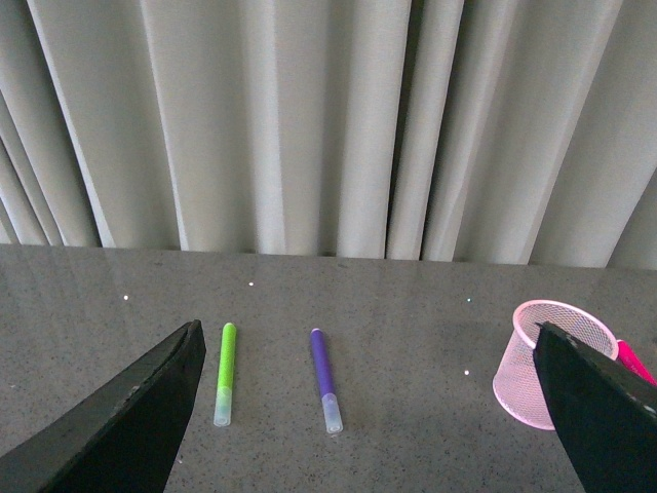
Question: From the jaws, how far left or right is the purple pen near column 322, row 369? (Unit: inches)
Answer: left 0.6 inches

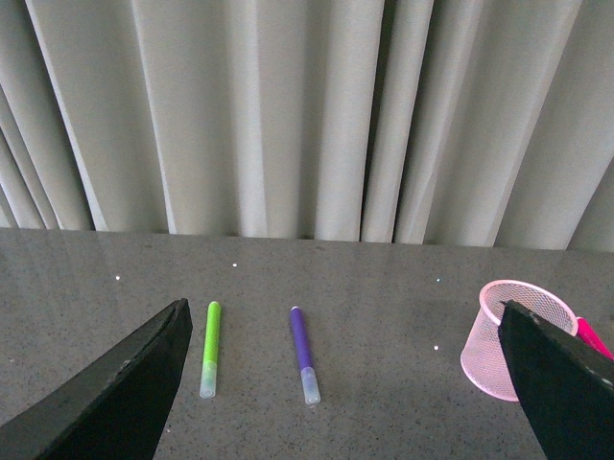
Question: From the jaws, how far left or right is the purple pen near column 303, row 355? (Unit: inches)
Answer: left 0.5 inches

